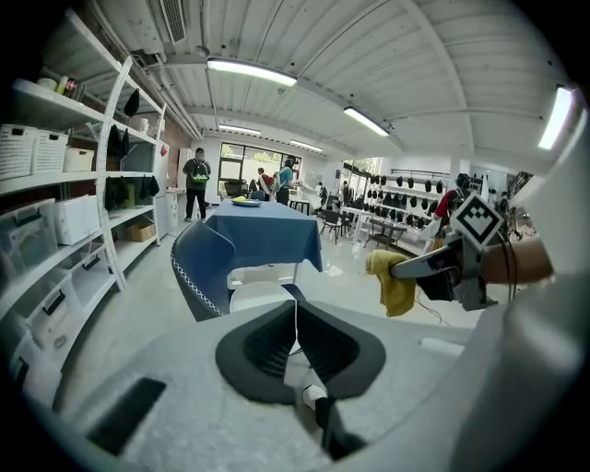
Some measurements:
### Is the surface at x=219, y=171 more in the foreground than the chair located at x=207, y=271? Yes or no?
No

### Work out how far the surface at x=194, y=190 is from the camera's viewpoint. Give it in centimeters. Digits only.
265.0

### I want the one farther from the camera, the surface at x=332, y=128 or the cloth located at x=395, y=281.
surface at x=332, y=128

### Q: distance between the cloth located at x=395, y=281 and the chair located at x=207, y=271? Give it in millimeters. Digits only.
477

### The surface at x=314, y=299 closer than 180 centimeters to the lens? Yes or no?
Yes

